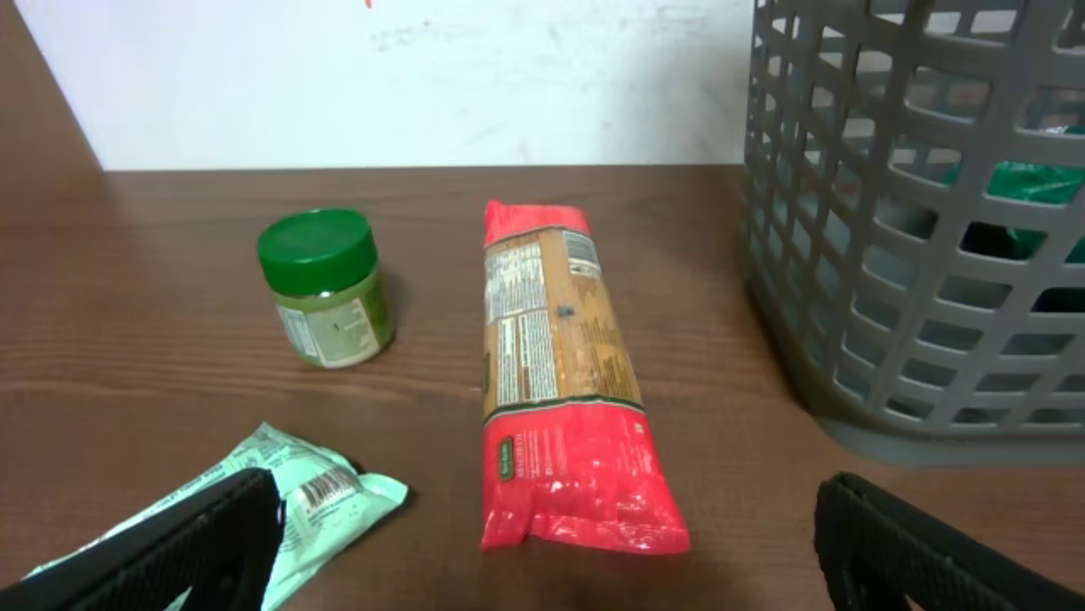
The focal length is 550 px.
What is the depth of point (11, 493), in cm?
28.5
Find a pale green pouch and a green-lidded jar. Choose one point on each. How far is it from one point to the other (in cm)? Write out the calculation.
Pale green pouch: at (336, 499), depth ≈ 24.0 cm
Green-lidded jar: at (314, 248), depth ≈ 31.6 cm
Gap across the image ≈ 12.5 cm
Depth gap = 31.6 - 24.0 = 7.6 cm
Total distance = sqrt(gap across the image^2 + depth gap^2) = sqrt(12.5^2 + 7.6^2) = 14.6 cm
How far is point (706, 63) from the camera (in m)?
0.54
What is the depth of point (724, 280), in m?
0.42
